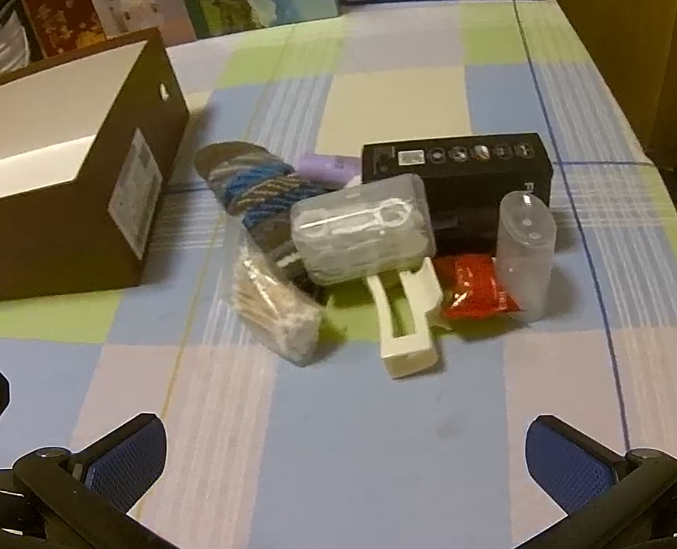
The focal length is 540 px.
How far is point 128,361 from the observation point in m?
0.387

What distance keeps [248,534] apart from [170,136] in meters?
0.393

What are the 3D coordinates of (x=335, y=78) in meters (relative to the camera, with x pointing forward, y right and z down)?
(0.591, -0.004, -0.221)

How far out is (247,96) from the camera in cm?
59.7

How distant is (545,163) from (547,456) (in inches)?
10.51

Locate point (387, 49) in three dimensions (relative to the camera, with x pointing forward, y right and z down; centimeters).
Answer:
(61.7, 5.8, -26.9)

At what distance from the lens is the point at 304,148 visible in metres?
0.515

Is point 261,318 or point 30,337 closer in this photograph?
point 261,318

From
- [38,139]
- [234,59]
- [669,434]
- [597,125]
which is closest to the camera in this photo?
[669,434]

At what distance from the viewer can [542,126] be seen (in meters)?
0.485

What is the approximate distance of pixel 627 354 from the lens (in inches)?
12.74

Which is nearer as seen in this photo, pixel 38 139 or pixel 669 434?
pixel 669 434

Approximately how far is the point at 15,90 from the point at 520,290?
1.909 feet

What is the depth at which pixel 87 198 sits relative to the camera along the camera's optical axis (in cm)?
36.2

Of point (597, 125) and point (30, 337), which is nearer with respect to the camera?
point (30, 337)

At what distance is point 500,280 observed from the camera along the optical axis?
0.349 meters

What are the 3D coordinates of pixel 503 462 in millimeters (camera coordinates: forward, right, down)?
(296, 96, 109)

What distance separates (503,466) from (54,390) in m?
0.328

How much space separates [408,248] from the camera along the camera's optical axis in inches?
13.81

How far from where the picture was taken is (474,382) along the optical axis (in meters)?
0.334

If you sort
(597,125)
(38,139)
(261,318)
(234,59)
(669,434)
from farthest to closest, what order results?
(234,59)
(38,139)
(597,125)
(261,318)
(669,434)

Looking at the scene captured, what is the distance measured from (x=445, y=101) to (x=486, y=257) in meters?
0.223

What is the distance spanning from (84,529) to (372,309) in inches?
12.80
